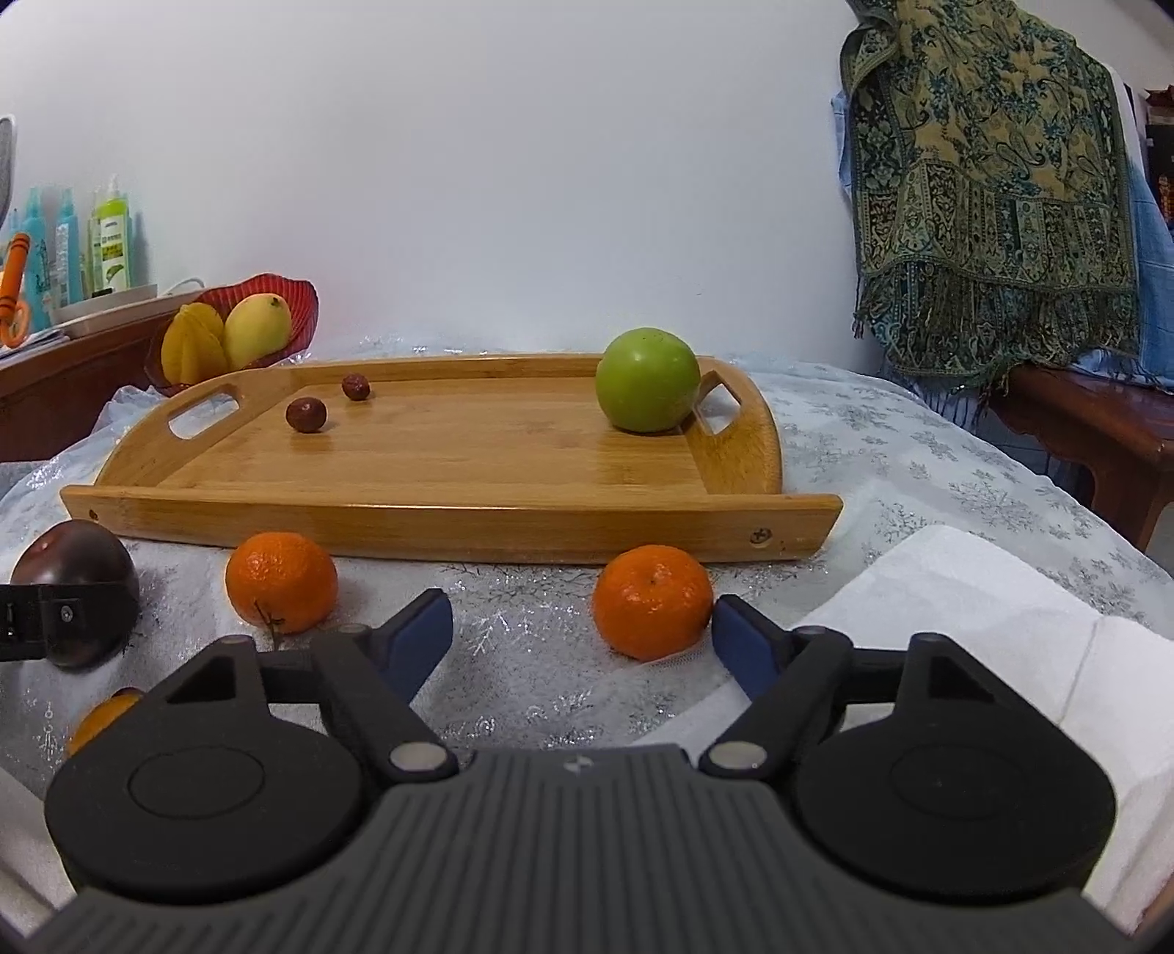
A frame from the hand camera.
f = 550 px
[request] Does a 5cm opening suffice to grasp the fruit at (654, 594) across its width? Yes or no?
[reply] Yes.
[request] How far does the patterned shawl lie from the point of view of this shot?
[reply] 49.1cm.
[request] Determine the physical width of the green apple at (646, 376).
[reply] 5.7cm.
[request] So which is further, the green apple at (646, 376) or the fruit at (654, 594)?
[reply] The green apple.
